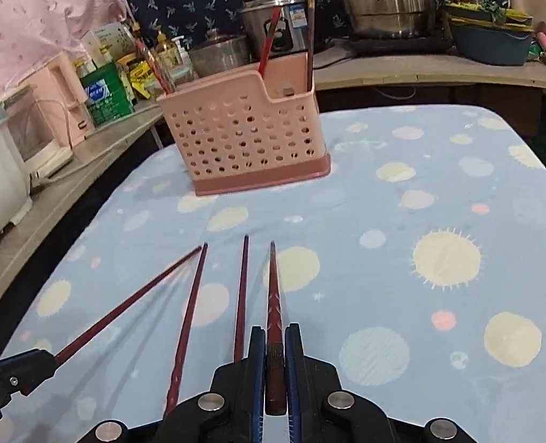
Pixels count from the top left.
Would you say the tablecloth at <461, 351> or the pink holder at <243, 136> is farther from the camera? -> The pink holder.
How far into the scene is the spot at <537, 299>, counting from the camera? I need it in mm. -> 192 mm.
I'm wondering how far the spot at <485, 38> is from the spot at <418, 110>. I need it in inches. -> 13.8 in.
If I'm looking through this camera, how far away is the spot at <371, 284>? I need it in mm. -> 254 mm.
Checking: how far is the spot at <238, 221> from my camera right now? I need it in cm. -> 37.1 cm.
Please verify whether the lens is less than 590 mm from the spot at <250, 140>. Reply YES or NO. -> YES.
